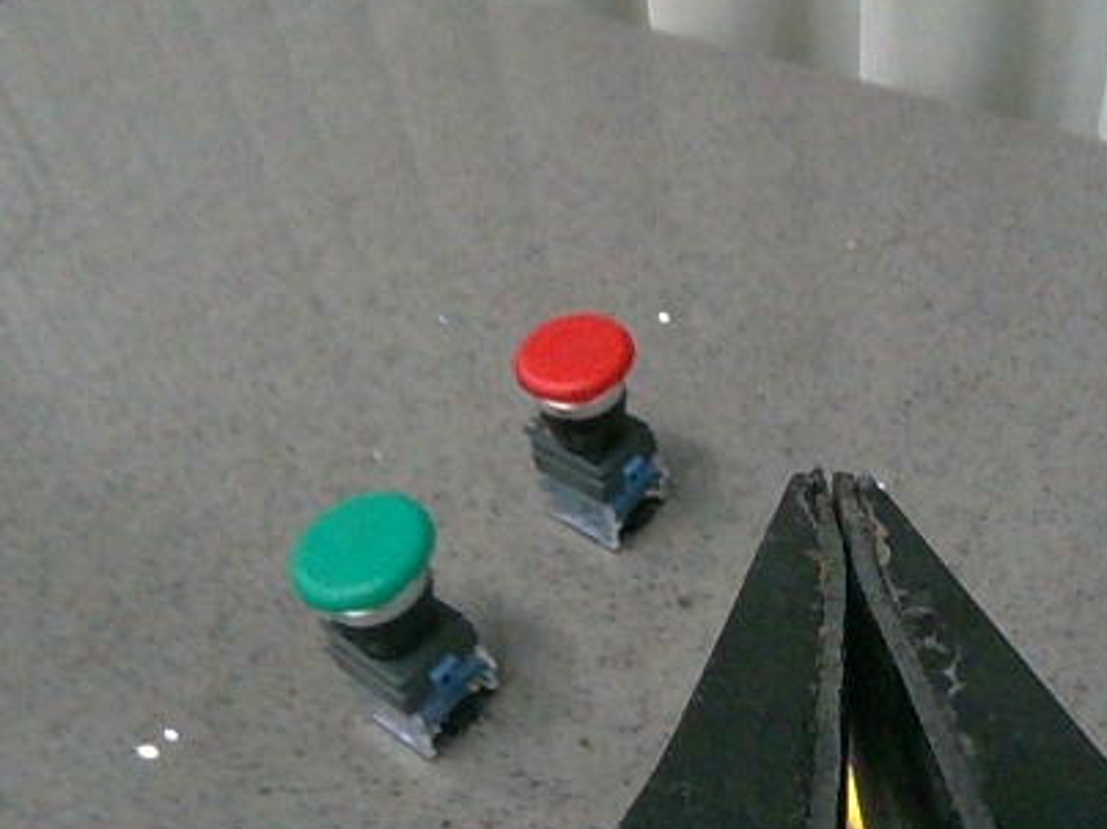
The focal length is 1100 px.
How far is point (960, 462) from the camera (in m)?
0.407
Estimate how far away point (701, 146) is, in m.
0.606
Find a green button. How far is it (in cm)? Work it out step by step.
Position in the image: (363, 550)
Opposite edges: (295, 587), (430, 519)
Size in the image = √((430 - 295)² + (587 - 519)²) = 151 px
Physical size ≈ 3.8 cm
Distance = focal length × physical size / size in the image = 1100 × 3.8 / 151 = 27.7 cm
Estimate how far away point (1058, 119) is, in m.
0.644
